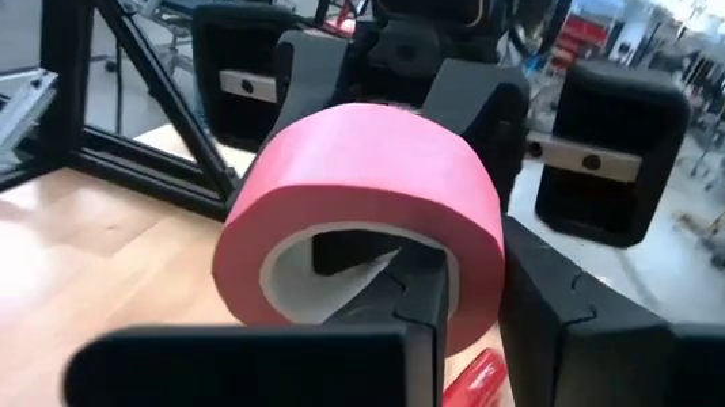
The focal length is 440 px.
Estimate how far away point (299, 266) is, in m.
0.104
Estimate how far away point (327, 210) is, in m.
0.081
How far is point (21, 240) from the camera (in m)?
0.393
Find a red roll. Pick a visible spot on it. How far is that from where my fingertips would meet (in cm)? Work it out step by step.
Where the fingertips would meet: at (472, 236), depth ≈ 10.9 cm
Red roll: at (364, 168), depth ≈ 8.2 cm
Forward = object depth − fingertip depth = 8.2 − 10.9 = -2.7 cm
Right of the fingertips ≈ -2.3 cm
Down from the fingertips ≈ -1.7 cm
Distance = √(forward² + right² + down²) = √((-2.7)² + (-2.3)² + (-1.7)²) = 3.9 cm
